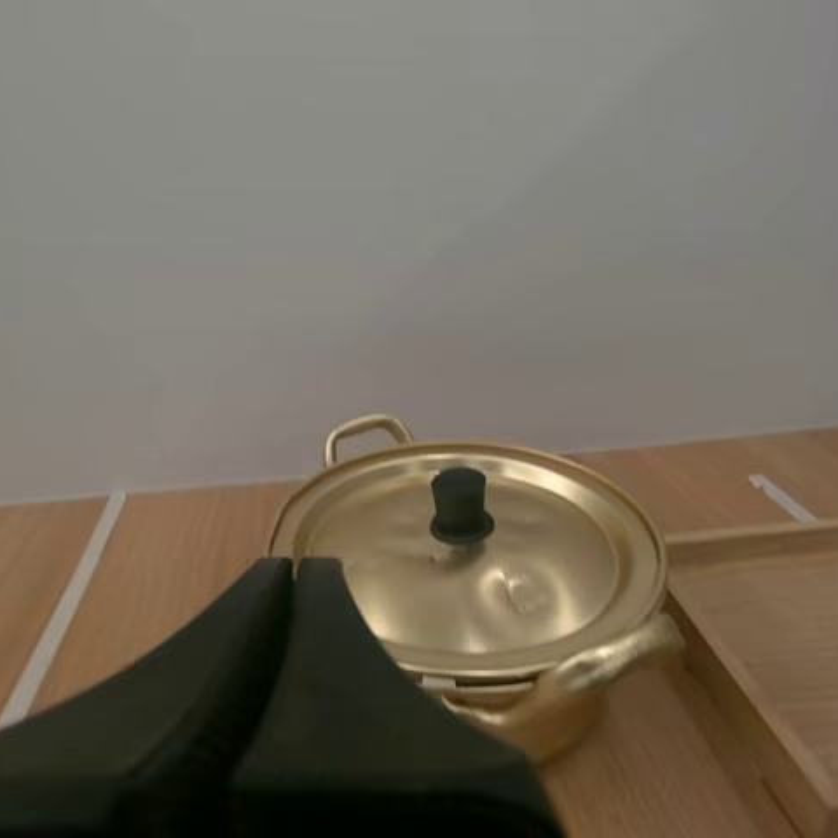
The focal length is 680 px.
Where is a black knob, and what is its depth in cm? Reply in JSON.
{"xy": [458, 503], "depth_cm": 28.2}
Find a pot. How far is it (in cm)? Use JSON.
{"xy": [498, 671], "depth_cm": 22.1}
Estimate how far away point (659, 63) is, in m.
0.408
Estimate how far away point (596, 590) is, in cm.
26.3
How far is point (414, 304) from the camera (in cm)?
46.3
